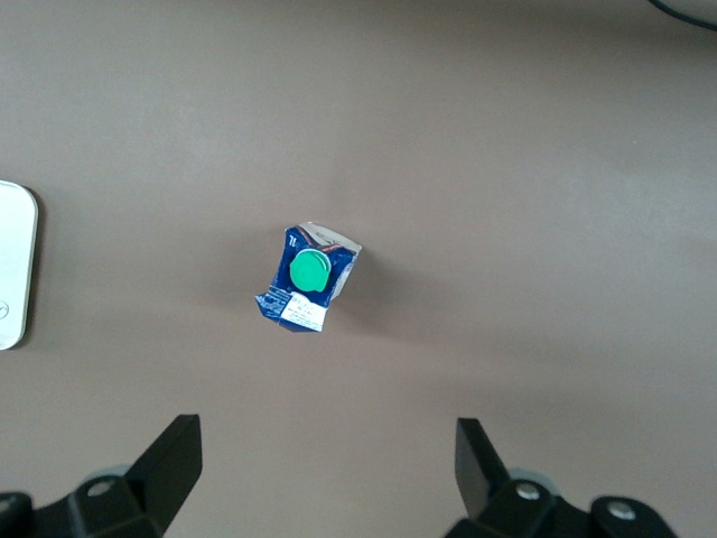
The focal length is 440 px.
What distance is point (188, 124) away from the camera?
0.533m

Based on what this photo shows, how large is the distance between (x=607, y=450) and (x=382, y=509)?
30.9 cm

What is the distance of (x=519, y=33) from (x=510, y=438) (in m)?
0.505

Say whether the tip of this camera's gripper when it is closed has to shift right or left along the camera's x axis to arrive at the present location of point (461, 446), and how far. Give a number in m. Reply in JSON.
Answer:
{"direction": "right", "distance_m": 0.043}

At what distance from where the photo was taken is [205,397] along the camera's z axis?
22.66 inches

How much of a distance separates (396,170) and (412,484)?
414 mm

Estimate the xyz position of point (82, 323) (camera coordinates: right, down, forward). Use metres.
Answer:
(-0.370, 0.070, 0.569)

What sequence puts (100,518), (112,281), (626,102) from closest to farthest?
(100,518)
(626,102)
(112,281)

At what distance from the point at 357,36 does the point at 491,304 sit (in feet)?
1.195

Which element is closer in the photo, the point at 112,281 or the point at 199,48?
the point at 199,48

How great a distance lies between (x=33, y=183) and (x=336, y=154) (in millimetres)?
391

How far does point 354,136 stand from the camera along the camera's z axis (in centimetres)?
52.7

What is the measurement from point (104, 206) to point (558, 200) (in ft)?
1.867

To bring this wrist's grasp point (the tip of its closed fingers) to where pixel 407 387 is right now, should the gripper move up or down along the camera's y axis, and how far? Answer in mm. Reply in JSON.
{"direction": "down", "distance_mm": 92}

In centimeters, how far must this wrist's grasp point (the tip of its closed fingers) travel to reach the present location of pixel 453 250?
40.6

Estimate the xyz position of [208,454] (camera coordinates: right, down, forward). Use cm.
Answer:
(-20.7, 25.0, 58.6)

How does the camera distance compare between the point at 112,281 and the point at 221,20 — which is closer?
the point at 221,20

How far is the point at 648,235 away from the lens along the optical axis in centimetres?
53.0

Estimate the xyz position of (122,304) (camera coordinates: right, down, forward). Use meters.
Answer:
(-0.313, 0.044, 0.564)

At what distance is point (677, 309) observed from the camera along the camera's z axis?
540 mm

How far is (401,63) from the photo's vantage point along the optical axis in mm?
515

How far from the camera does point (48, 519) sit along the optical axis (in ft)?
0.336

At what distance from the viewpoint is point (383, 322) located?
0.554m

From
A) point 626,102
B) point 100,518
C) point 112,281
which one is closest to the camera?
point 100,518

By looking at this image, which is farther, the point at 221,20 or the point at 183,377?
the point at 183,377

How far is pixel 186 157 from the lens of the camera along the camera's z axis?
1.764ft

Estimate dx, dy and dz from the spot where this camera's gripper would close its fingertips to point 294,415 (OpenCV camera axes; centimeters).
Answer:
(-7.8, 13.2, 41.0)
